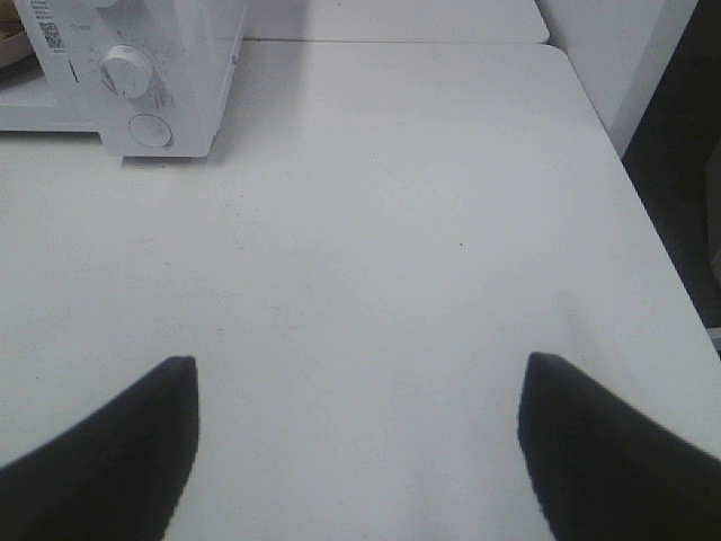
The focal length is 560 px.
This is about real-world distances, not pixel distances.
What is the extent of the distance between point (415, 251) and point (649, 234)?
0.677ft

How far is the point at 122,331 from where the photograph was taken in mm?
417

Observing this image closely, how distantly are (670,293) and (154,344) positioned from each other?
39.9 centimetres

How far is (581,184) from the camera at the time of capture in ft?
1.754

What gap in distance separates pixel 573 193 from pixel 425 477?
0.305 metres

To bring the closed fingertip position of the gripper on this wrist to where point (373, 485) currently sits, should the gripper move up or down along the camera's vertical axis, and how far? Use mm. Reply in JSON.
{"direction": "down", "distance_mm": 113}

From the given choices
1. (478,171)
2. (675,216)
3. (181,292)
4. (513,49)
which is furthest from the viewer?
(675,216)

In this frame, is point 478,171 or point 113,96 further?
point 478,171

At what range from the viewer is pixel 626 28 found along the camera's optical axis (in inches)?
22.26

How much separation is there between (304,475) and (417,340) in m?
0.123

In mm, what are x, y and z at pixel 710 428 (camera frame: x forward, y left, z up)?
(375, -231, -119)

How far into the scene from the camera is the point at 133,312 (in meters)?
0.428

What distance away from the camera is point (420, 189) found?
0.524 metres

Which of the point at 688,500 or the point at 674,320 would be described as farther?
the point at 674,320

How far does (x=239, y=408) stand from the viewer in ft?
1.240

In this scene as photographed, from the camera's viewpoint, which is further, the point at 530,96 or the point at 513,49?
the point at 513,49

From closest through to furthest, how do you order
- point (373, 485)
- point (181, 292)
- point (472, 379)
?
1. point (373, 485)
2. point (472, 379)
3. point (181, 292)

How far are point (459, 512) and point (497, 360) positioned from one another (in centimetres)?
11.0

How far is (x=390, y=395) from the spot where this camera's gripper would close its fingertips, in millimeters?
274

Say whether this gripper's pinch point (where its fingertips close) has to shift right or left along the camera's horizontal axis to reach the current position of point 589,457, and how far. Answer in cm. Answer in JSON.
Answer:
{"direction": "right", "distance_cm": 3.7}

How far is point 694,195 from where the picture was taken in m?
1.552

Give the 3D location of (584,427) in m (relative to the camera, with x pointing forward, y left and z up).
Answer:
(0.093, -0.037, -0.029)

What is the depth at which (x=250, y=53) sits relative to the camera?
0.674 m

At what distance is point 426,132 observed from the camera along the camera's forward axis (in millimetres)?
582

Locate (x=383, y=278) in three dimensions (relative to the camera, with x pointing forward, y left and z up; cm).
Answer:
(45.2, -1.8, -2.4)

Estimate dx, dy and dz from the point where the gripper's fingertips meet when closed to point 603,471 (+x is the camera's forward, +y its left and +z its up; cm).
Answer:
(-3.2, -3.7, -0.3)

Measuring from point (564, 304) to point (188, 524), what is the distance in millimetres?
304
